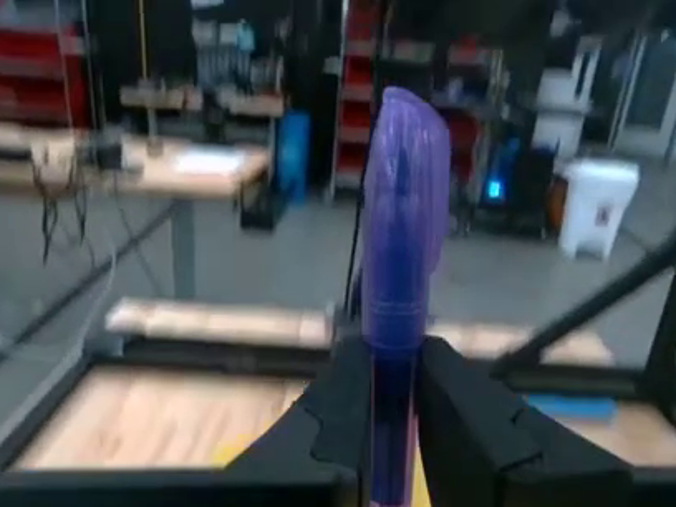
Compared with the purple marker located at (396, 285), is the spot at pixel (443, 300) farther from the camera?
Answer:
yes
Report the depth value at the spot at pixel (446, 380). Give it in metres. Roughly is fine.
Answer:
0.08 metres
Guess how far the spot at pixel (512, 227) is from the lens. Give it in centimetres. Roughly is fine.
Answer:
421 centimetres
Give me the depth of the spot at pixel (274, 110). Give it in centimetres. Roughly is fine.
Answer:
449 centimetres
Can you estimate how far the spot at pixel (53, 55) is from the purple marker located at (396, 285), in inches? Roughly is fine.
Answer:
215 inches
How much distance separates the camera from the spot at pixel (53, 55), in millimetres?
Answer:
4667 millimetres
